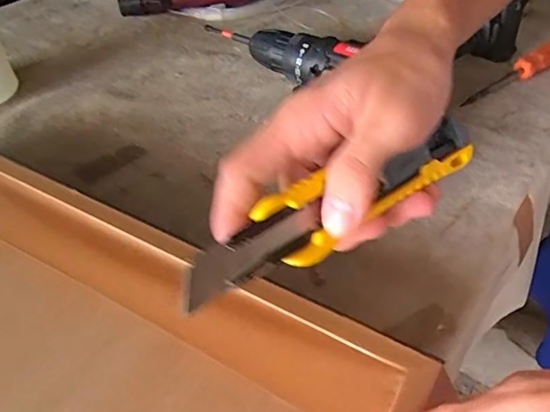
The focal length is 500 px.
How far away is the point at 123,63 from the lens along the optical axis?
0.500 m

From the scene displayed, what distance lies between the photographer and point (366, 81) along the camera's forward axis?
0.667 ft

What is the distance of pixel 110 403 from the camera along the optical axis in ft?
0.827

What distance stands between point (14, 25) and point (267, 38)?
30.3 cm

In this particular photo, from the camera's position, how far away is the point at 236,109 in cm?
43.0

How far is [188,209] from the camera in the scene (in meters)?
0.349

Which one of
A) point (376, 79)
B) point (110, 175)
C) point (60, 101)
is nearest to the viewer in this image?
point (376, 79)

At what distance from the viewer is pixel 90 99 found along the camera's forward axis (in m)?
0.452

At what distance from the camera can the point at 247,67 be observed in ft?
1.565

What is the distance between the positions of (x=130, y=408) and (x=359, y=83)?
0.177 metres

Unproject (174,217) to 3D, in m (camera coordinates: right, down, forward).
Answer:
(-0.064, 0.006, 0.345)

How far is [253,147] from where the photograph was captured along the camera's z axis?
0.679 ft

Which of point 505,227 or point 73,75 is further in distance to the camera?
point 73,75

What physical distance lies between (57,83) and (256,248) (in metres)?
0.353

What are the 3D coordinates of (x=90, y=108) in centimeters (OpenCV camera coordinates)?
(-15.4, -8.5, 44.5)

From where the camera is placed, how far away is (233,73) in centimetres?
47.2

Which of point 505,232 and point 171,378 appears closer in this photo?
point 171,378

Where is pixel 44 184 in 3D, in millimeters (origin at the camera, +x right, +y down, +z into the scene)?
(-143, -16, 342)

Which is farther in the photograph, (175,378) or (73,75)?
(73,75)

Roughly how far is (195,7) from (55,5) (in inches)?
6.73

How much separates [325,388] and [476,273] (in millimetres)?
128

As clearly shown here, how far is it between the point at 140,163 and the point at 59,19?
0.291 meters

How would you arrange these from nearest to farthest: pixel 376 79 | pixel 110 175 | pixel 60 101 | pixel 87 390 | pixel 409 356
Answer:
pixel 376 79 → pixel 409 356 → pixel 87 390 → pixel 110 175 → pixel 60 101
